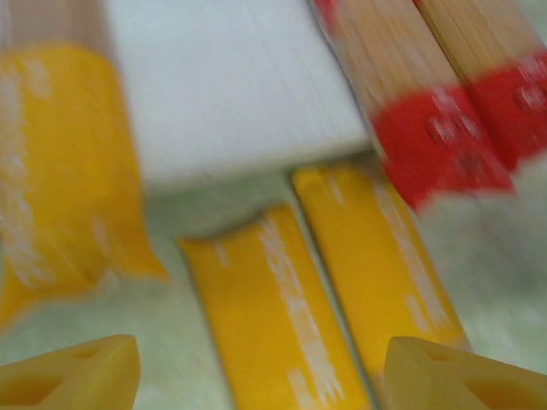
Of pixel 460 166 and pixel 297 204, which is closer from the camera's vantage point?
pixel 460 166

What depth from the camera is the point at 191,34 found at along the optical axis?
28.7 centimetres

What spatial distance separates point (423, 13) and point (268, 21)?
13.2 cm

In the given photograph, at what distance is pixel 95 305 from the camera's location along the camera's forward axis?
25.8 cm

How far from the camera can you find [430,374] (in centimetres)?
7.2

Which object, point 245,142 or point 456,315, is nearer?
point 245,142

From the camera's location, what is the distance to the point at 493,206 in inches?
14.10

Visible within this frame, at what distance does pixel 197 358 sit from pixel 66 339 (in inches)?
3.45

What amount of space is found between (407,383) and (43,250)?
0.558 ft

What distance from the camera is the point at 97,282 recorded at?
188mm

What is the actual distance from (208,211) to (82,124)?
0.391ft

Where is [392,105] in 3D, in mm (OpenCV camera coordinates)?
(80, -67, 261)

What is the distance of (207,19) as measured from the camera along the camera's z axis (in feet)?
0.972

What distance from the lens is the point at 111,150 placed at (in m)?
0.213

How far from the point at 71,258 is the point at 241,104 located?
15.1 cm

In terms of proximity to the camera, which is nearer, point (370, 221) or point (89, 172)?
point (89, 172)

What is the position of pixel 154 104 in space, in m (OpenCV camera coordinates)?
(-0.081, -0.068, 0.256)

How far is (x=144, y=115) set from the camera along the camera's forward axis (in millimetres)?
251

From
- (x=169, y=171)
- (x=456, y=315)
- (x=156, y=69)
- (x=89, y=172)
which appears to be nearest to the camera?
(x=89, y=172)

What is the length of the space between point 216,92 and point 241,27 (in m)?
0.067

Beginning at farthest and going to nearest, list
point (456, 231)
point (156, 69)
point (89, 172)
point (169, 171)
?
point (456, 231)
point (156, 69)
point (169, 171)
point (89, 172)

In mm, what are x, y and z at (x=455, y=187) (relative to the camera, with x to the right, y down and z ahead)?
(114, -11, 246)

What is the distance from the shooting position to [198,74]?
273mm
